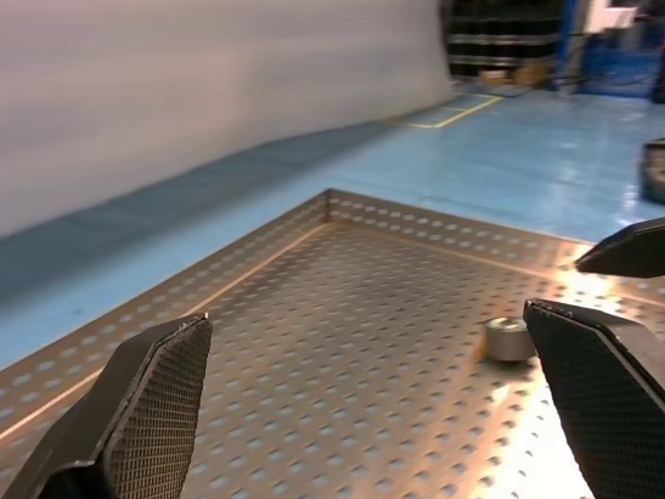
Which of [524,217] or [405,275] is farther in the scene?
[524,217]

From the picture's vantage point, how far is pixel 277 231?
46.0cm

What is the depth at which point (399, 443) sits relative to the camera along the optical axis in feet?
0.87

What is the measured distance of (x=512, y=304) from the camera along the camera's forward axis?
1.260ft

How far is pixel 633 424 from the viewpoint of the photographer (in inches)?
2.74

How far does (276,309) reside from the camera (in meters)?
0.38

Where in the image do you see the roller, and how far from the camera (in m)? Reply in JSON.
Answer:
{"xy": [508, 338], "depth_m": 0.317}

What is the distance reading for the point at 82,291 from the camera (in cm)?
40.9

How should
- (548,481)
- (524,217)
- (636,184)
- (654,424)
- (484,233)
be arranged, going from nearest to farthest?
(654,424) → (548,481) → (484,233) → (524,217) → (636,184)

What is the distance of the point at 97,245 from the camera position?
488 mm

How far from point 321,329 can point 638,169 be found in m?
0.58

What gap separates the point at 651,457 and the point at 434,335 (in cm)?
28.8

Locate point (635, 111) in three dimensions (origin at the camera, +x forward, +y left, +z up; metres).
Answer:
(1.016, -0.641, 0.292)

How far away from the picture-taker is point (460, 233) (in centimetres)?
45.4

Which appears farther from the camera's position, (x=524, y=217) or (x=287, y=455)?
(x=524, y=217)

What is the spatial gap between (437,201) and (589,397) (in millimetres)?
514

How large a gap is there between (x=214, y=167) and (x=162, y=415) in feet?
2.18

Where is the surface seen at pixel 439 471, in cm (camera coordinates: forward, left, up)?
(24.9, -5.6, -11.7)
